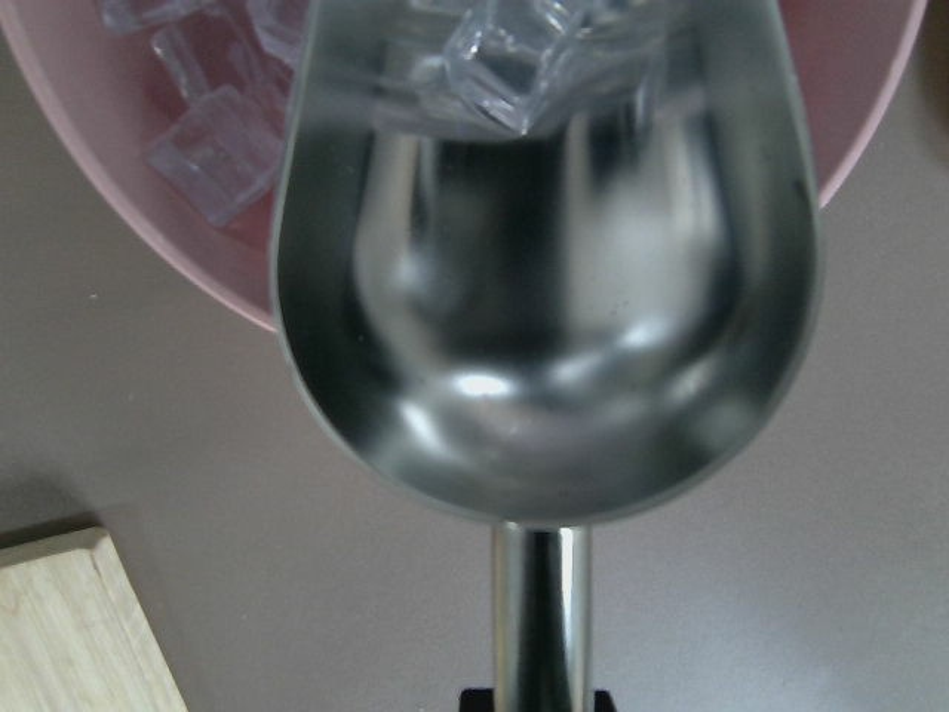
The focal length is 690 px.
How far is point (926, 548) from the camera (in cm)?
32.7
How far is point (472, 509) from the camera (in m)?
0.111
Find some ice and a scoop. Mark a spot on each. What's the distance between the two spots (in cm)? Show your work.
Ice: pixel (205, 147), depth ≈ 17.5 cm
Scoop: pixel (544, 325), depth ≈ 13.1 cm
Offset across the image ≈ 9.5 cm
Depth offset = 17.5 - 13.1 = 4.4 cm
Distance = √(offset across the image² + depth offset²) = √(9.5² + 4.4²) = 10.5 cm
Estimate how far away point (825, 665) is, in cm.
33.6
